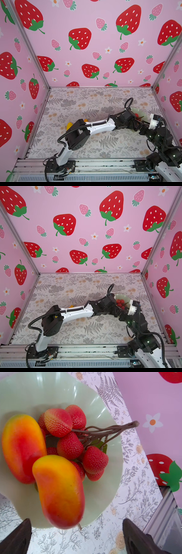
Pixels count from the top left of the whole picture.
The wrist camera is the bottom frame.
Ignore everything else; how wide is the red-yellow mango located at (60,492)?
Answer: Probably around 4.6 cm.
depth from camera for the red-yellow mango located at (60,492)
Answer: 10.3 cm.
